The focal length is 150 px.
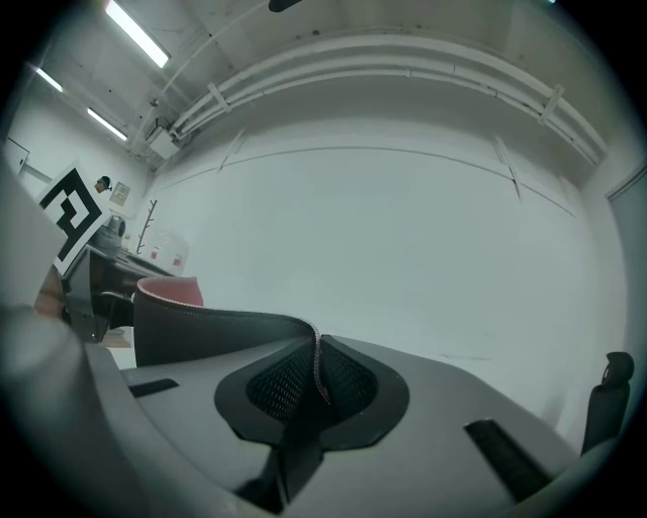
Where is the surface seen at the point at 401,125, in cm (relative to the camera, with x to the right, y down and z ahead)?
(59.7, -100.2, 84.2)

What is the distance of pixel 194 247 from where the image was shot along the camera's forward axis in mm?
1041

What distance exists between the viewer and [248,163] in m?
1.133

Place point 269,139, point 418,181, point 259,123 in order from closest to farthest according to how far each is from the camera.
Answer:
1. point 418,181
2. point 269,139
3. point 259,123

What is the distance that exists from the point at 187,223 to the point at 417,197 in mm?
1860

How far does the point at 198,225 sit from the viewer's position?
110.2 cm

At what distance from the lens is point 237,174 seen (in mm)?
1131

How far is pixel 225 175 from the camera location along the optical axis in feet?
3.890

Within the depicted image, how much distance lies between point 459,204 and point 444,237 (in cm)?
22.9

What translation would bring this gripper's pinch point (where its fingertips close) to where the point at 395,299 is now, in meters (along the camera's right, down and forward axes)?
(0.318, 0.114, 0.489)

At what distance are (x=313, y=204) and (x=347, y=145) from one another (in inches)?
20.97

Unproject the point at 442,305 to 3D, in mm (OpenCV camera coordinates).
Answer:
(509, 189, 534)

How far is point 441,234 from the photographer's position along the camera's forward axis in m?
0.606

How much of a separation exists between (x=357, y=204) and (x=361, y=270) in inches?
13.60

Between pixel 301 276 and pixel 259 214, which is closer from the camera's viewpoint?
pixel 301 276

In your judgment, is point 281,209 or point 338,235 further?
point 281,209

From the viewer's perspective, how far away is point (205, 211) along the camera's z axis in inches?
44.03

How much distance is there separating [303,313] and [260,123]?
2068mm

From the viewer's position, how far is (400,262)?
628 mm

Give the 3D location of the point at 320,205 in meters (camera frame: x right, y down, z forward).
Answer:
(-0.005, -0.298, 0.809)

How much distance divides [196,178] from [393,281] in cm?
225.0

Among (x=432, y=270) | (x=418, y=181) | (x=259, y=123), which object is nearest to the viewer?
(x=432, y=270)

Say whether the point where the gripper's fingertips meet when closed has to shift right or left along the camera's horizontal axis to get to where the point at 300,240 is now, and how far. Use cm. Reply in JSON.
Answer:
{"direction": "left", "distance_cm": 10.3}

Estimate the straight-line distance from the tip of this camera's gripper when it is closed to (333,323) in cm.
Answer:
57.9

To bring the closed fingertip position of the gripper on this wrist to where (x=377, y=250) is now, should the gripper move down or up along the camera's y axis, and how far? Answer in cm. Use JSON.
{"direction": "up", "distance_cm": 9.8}

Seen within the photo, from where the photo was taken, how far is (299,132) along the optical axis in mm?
1085

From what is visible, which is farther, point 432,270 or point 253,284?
point 253,284
